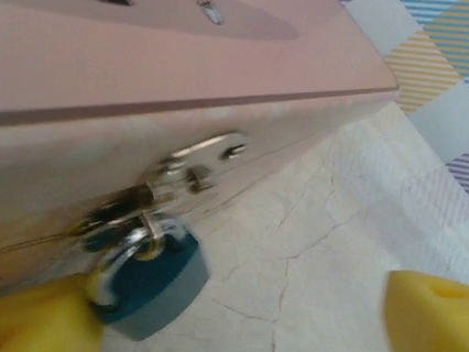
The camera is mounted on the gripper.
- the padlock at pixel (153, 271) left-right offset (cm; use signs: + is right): -1.8
